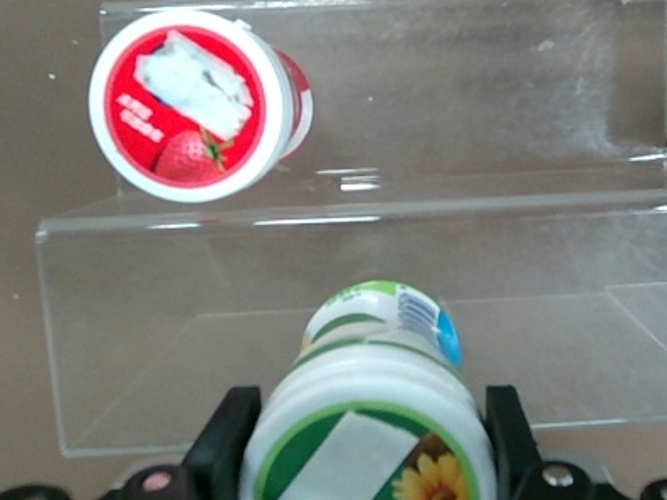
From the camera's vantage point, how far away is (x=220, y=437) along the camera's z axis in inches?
5.13

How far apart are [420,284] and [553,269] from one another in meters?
0.044

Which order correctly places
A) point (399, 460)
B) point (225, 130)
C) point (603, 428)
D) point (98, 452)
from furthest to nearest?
point (603, 428), point (98, 452), point (225, 130), point (399, 460)

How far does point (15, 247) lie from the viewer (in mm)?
384

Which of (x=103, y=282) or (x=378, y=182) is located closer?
(x=103, y=282)

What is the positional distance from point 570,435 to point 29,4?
38.6 cm

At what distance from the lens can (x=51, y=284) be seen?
220mm

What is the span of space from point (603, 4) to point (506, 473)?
0.686 feet

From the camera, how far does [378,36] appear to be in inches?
10.09

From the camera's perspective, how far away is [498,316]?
0.215 metres

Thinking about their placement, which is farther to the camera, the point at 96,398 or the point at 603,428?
the point at 603,428

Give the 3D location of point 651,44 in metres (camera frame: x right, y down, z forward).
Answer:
(0.132, -0.085, 0.248)

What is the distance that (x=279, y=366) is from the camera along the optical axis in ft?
0.739

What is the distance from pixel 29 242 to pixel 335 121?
0.686ft

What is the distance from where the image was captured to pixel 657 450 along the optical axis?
0.375 m

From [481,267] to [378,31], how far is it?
109 millimetres

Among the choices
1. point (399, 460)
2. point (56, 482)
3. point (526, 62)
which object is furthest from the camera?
point (56, 482)

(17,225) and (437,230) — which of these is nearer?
(437,230)

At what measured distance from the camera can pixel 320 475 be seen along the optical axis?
13.4 cm

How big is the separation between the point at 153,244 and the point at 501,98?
0.482 ft

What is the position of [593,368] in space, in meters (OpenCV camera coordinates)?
(0.089, 0.041, 0.215)

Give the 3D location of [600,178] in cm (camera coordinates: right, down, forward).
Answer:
(11.0, -2.9, 25.4)

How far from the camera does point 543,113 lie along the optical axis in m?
0.259
